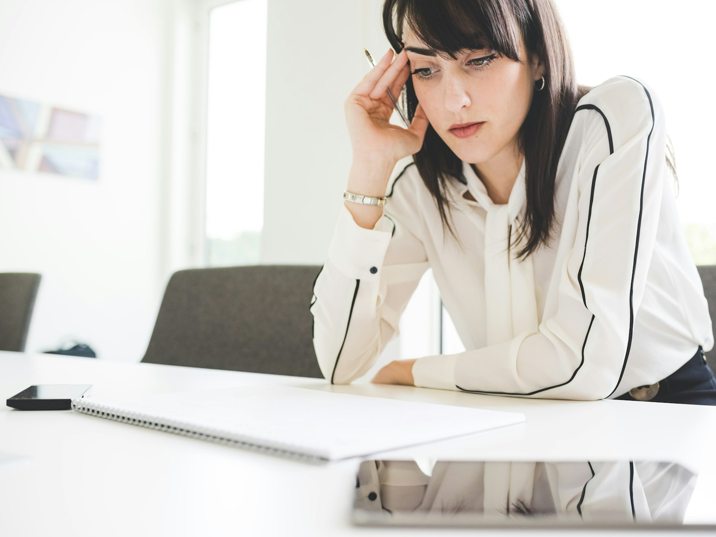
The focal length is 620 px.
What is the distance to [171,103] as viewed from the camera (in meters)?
4.49

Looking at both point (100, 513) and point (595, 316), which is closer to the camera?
point (100, 513)

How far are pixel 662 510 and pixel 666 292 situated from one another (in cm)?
74

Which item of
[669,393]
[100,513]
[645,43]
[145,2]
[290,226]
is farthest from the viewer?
[145,2]

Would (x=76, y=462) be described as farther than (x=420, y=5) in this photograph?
No

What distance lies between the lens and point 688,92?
2.52 metres

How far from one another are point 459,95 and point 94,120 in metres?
3.56

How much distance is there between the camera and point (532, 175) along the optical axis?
103 cm

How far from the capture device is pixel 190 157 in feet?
15.1

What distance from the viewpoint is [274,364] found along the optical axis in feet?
4.60

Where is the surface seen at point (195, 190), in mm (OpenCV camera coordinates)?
(-1185, -573, 4588)

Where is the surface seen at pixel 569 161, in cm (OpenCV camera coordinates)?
(34, -17, 101)

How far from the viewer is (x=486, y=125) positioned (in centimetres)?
106

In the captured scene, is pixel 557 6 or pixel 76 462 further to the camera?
pixel 557 6

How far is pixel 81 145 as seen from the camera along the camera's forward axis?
3.94m

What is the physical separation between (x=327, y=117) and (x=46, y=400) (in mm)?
3003

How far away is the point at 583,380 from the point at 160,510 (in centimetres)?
58

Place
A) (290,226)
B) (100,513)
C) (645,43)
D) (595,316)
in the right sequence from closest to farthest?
(100,513), (595,316), (645,43), (290,226)

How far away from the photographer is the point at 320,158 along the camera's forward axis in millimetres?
3501

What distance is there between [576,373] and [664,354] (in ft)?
0.80

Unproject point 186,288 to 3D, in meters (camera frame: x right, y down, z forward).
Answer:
(-0.43, 0.05, 1.57)

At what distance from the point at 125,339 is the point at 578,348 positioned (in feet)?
12.5

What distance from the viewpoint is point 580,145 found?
39.0 inches
